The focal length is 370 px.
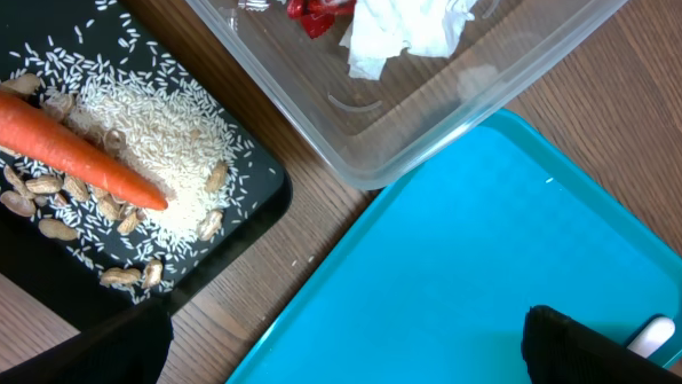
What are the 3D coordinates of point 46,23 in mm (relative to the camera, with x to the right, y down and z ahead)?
(-191, -109, 241)

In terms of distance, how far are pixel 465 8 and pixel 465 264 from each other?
0.189m

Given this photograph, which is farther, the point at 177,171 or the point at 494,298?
the point at 494,298

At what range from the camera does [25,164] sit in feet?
0.862

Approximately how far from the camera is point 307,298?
304mm

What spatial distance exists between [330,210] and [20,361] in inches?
11.33

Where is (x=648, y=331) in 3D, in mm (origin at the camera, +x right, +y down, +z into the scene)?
(267, 121, 316)

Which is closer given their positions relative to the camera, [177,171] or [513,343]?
[177,171]

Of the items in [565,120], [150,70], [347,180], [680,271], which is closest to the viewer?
[347,180]

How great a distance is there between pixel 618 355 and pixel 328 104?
0.741ft

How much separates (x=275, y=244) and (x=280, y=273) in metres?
0.025

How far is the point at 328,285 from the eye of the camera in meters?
0.302

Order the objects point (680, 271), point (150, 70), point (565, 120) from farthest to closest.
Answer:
point (680, 271) > point (565, 120) > point (150, 70)

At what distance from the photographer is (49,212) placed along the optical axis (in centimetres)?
27.5

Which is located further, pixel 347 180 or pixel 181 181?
pixel 181 181

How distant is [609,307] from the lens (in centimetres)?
31.7

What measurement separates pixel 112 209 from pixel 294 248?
0.133 metres

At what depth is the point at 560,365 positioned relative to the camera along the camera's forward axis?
80mm

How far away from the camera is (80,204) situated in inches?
10.77

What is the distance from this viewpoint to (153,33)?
25.1 centimetres

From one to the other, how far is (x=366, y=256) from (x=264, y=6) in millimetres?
192

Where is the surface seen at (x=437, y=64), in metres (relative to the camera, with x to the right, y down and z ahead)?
(0.068, -0.089, 0.259)

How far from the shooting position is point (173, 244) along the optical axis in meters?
0.285
